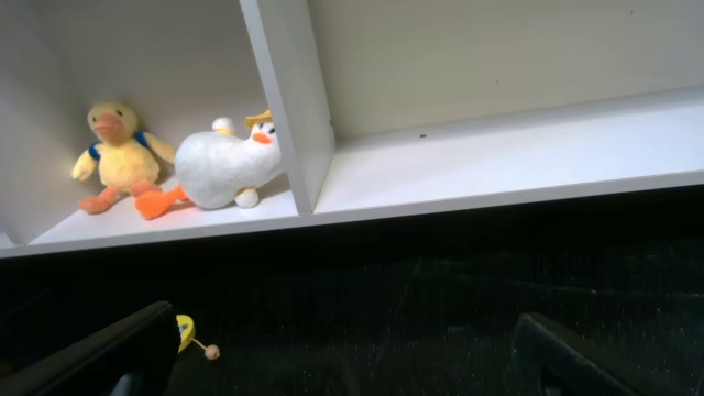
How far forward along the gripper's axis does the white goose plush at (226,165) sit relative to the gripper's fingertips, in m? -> 0.237 m.
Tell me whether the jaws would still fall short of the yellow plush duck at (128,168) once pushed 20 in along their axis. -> No.
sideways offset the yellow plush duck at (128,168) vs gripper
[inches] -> 10.6 in to the left.
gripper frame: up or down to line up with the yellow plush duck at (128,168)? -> Down.
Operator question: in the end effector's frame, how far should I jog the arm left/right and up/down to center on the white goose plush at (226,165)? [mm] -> 121 mm to the left, 56 mm down.
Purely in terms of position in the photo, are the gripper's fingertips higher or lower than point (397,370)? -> Higher.
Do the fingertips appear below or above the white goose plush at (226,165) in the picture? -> Below.
